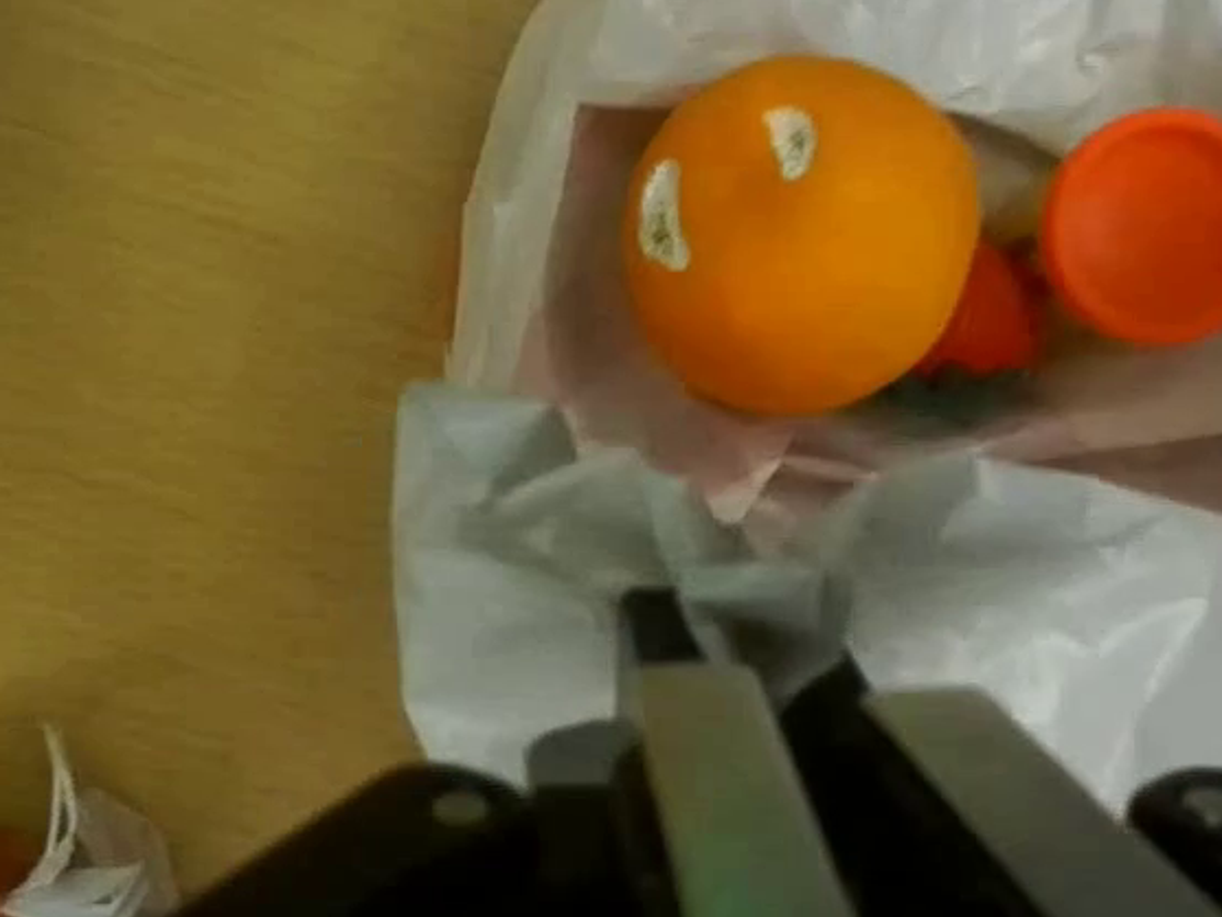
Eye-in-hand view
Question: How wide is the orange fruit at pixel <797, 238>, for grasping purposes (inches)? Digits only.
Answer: 2.7

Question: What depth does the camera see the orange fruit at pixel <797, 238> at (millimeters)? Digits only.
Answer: 318

